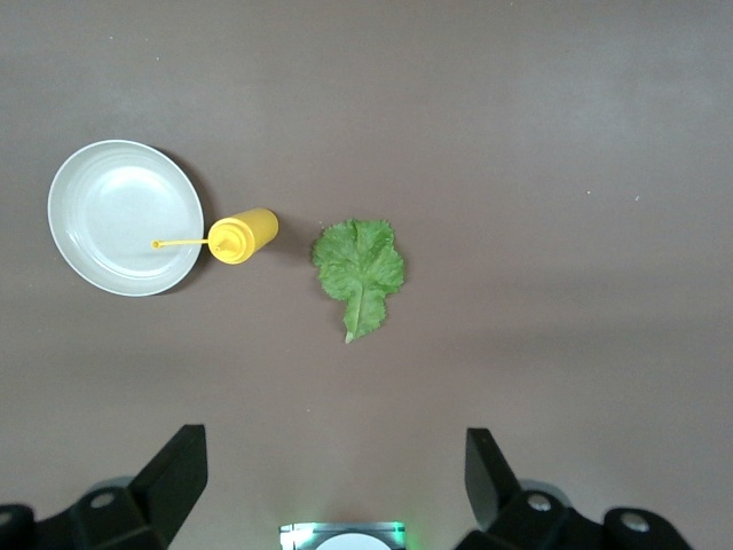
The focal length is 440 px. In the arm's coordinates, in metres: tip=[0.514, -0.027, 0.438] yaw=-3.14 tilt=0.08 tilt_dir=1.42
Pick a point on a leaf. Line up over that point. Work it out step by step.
Leaf: pixel (357, 260)
Spot straight below the gripper: (361, 259)
Offset right in the picture ≈ -0.005 m
Offset up in the picture ≈ -0.001 m
Picture right, in the arm's axes = (cos(yaw), sin(yaw)) = (cos(-3.14), sin(-3.14)) = (-1.000, -0.002)
Picture up, in the arm's axes = (-sin(yaw), cos(yaw)) = (0.002, -1.000)
Move = offset right × picture right + offset up × picture up = -0.005 × (-1.000, -0.002) + (-0.001) × (0.002, -1.000) = (0.005, 0.001) m
New position = tip + move = (0.514, -0.027) + (0.005, 0.001) = (0.519, -0.026) m
Distance to move = √(0.005² + 0.001²) = 0.005 m
Lined up to begin with (within 0.02 m)? 0.005 < 0.02, so yes
